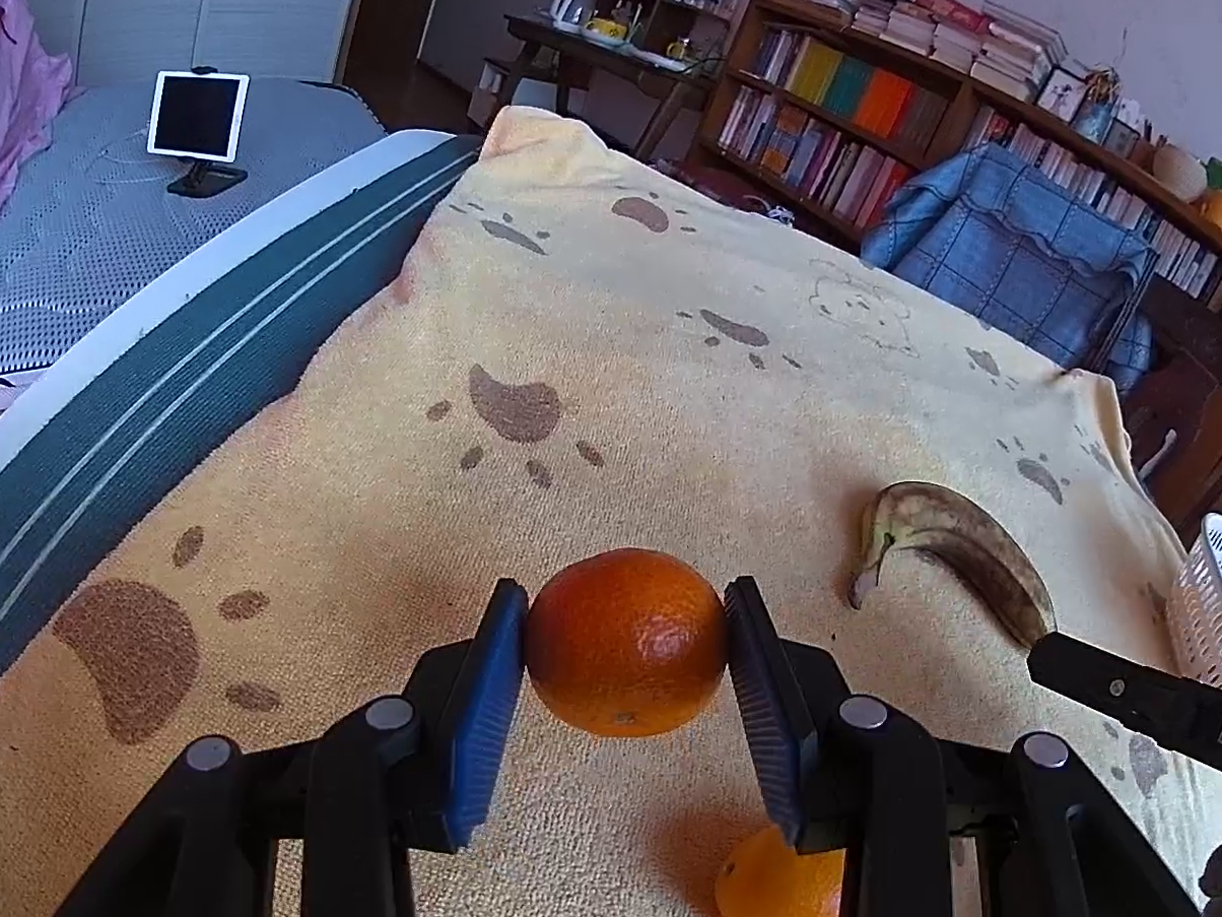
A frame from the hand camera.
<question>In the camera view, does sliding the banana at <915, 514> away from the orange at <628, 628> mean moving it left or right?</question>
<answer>right</answer>
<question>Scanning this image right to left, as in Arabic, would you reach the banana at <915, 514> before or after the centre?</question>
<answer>before</answer>
